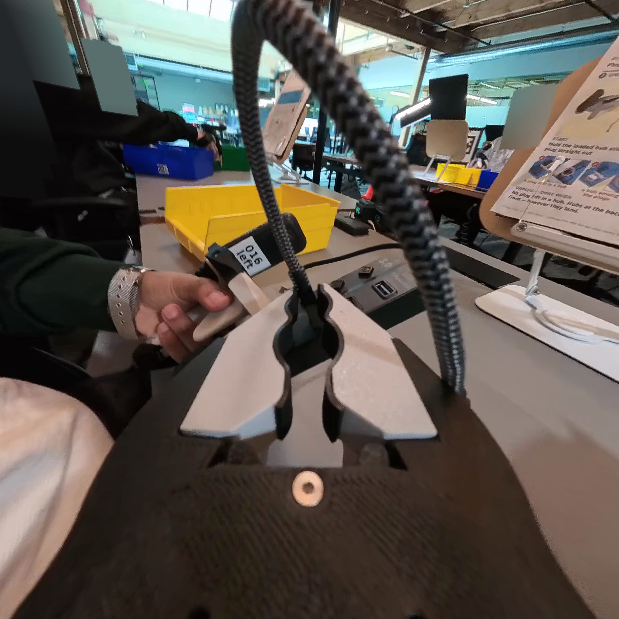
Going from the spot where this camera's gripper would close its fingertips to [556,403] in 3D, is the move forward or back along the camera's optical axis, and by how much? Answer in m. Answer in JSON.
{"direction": "forward", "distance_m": 0.133}

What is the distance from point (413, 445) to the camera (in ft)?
0.202

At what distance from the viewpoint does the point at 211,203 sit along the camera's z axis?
1.856ft

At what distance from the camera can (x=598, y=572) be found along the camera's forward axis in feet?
0.559

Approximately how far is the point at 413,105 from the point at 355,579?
8.254ft

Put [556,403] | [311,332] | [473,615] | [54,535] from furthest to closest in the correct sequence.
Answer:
1. [556,403]
2. [54,535]
3. [311,332]
4. [473,615]

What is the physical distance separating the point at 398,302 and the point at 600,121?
1.326 ft

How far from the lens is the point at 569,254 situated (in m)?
0.319

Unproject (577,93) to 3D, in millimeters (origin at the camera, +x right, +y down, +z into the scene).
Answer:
(345, -277, 333)

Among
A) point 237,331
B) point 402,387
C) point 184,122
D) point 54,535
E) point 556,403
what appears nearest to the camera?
point 402,387

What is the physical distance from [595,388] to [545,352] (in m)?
0.062

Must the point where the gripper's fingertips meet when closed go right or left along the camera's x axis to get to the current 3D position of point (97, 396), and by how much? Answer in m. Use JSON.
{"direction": "left", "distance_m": 0.259}

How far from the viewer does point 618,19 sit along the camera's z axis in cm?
437.8

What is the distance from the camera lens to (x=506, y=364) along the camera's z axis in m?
0.331

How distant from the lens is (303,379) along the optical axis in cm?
28.3

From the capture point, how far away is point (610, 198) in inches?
11.61

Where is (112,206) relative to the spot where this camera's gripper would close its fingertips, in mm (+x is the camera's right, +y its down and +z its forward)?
(-616, -307, 659)

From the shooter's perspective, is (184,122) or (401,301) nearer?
(401,301)

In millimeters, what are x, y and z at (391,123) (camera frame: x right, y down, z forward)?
(637, -1439, 2007)

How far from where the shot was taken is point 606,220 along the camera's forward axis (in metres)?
0.292

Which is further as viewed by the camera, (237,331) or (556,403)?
(556,403)

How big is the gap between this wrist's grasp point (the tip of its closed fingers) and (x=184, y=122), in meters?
1.299

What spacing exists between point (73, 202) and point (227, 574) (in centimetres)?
103.9

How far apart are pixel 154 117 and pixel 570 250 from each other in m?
1.262

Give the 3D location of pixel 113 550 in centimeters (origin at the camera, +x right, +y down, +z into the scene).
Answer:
(-3.2, 3.9, 4.2)

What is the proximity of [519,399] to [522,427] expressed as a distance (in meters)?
0.039

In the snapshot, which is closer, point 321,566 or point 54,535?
point 321,566
